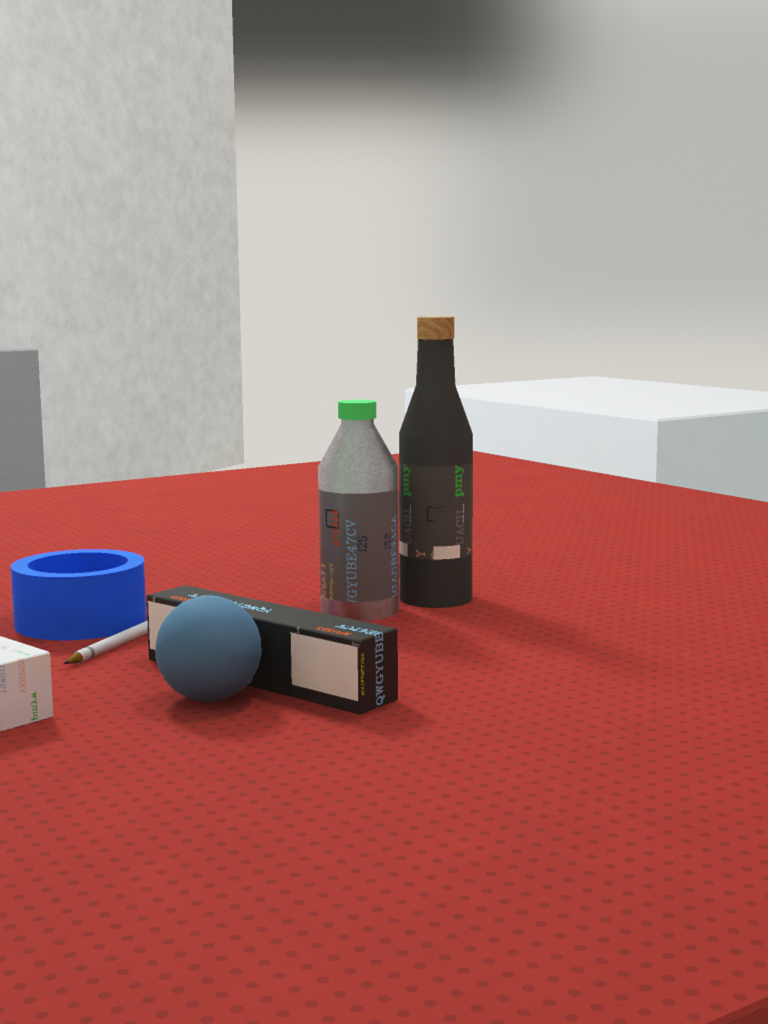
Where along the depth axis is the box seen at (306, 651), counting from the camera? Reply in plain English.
Approximately 0.848 meters.
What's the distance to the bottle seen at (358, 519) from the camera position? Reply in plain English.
The bottle seen at (358, 519) sits about 1.035 meters away.
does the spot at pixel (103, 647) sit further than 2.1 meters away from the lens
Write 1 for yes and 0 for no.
0
